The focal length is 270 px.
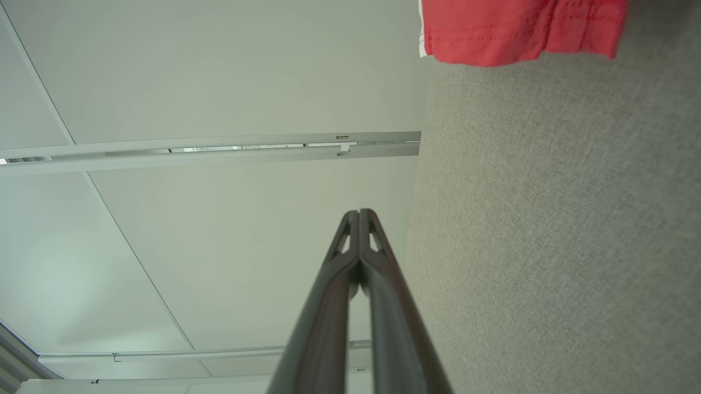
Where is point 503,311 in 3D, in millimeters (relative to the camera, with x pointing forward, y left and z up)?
(220, -126, -96)

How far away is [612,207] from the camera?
0.416ft

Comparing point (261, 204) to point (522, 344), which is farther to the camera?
point (261, 204)

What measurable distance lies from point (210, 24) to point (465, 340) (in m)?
0.61

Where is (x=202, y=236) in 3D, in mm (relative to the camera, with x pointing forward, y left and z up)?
(705, 388, -107)

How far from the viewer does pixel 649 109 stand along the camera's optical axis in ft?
0.35

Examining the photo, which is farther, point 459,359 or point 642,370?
point 459,359

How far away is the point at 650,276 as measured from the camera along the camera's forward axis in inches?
4.38

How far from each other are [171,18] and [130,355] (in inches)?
48.16

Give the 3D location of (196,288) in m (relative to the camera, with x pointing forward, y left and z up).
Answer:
(0.814, 0.469, -0.283)

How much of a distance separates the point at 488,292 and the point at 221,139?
1.826ft

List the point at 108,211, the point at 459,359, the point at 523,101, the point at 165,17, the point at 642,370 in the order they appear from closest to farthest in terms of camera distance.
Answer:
the point at 642,370, the point at 523,101, the point at 459,359, the point at 165,17, the point at 108,211

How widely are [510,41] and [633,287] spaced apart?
12.5 centimetres

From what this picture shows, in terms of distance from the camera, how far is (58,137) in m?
0.55

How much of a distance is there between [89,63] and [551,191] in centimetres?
72.6

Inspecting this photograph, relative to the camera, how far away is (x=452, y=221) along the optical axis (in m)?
0.32

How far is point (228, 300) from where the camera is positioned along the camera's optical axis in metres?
0.85

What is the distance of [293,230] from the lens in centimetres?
70.8

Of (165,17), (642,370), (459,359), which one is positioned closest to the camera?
(642,370)

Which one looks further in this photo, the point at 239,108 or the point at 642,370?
the point at 239,108

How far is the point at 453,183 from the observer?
31.1 centimetres

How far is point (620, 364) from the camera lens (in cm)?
12.6

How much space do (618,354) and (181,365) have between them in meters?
1.38
